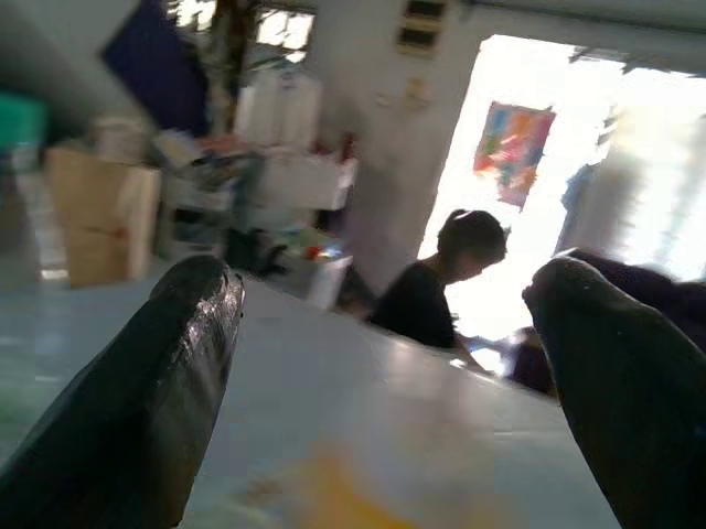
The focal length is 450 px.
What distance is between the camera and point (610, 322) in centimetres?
7.5

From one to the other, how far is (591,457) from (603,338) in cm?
2.2

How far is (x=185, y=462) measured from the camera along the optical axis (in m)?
0.07

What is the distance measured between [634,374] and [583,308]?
0.057 ft

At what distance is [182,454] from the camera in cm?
6.8

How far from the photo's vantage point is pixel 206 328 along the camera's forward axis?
0.252 feet

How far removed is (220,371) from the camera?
0.08 m

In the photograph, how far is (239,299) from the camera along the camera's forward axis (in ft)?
0.34

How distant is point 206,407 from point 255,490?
0.24 metres

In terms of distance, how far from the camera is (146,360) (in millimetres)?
62

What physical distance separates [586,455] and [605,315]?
0.03 meters

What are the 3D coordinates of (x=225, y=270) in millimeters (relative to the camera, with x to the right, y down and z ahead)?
(-26, 2, 91)

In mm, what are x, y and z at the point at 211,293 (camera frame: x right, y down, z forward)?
(-26, 6, 82)

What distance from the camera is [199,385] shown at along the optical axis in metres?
0.07

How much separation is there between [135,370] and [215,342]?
0.02m

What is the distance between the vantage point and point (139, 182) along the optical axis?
1093 millimetres

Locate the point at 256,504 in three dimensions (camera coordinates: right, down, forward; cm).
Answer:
(-5.9, 14.6, 26.7)
